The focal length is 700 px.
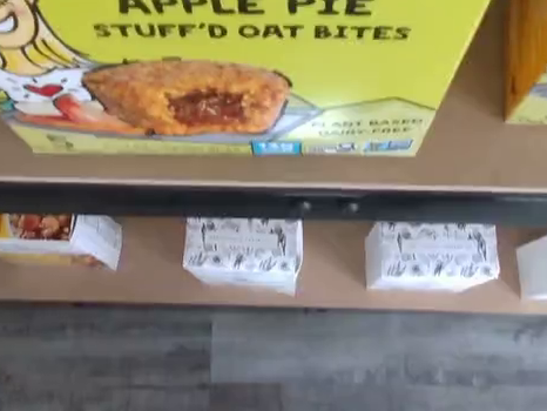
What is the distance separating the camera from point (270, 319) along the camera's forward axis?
98.0cm

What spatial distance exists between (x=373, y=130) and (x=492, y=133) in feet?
0.192

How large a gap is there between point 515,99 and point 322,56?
10.2cm

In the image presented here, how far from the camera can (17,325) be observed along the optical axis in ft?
3.252

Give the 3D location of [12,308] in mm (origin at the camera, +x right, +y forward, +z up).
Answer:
(-365, 997, -143)

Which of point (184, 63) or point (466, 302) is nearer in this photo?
point (184, 63)

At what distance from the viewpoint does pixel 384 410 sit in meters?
0.946

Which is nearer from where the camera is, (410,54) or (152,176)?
(410,54)

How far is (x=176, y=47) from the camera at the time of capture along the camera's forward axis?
20.0cm

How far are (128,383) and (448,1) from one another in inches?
34.56

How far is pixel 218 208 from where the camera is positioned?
32.5 centimetres

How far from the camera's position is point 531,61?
0.826 ft

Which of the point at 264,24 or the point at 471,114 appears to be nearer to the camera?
the point at 264,24

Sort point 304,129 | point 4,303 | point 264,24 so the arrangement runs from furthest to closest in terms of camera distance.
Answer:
point 4,303 → point 304,129 → point 264,24

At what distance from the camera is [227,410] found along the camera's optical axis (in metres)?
0.955

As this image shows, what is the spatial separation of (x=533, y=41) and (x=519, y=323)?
0.786m

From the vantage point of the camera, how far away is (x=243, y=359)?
3.179 feet

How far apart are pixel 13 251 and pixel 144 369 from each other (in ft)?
0.860

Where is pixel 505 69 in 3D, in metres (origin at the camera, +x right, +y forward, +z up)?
(0.093, 0.285, 0.054)

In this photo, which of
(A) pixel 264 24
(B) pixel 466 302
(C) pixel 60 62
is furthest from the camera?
(B) pixel 466 302

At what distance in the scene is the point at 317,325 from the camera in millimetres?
975

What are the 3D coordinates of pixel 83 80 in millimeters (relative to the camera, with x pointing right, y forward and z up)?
(-58, 218, 38)

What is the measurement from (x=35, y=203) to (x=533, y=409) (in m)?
0.807
